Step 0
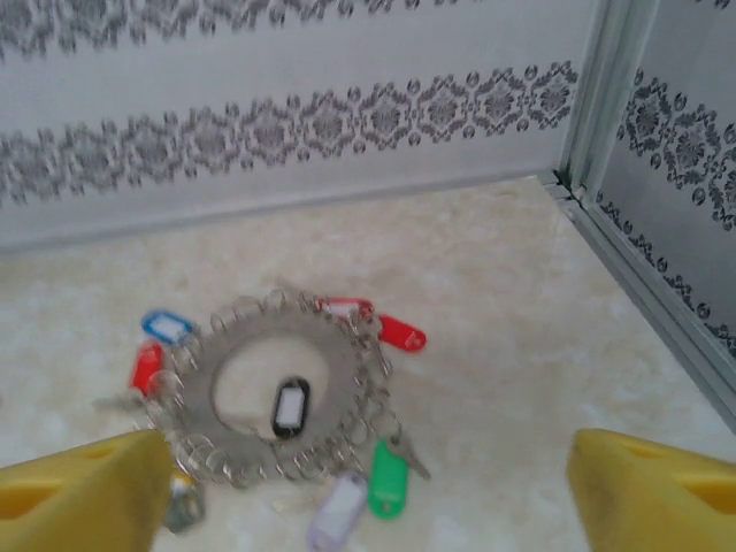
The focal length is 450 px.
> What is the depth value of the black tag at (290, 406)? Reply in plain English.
The depth is 313 millimeters.
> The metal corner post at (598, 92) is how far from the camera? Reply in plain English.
455 millimeters.
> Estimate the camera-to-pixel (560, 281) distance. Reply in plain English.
Close to 378 millimeters.
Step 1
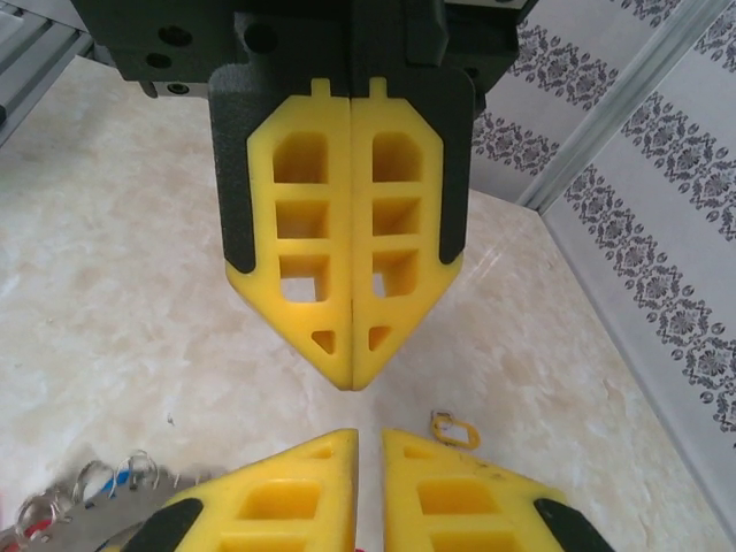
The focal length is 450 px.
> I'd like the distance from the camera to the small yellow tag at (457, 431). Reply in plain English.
Roughly 386 millimeters.
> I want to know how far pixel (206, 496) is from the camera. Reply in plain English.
That's 65 millimeters.
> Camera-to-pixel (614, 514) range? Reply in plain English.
400 millimeters.
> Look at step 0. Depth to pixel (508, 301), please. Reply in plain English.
Its depth is about 367 millimeters.
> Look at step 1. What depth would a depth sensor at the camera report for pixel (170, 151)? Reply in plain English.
Depth: 478 millimeters.
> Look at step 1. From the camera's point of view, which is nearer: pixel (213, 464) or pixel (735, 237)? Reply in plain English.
I'd say pixel (213, 464).
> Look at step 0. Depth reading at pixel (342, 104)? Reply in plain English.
I'd say 449 millimeters.
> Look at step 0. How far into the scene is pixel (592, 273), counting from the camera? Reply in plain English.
The depth is 382 millimeters.
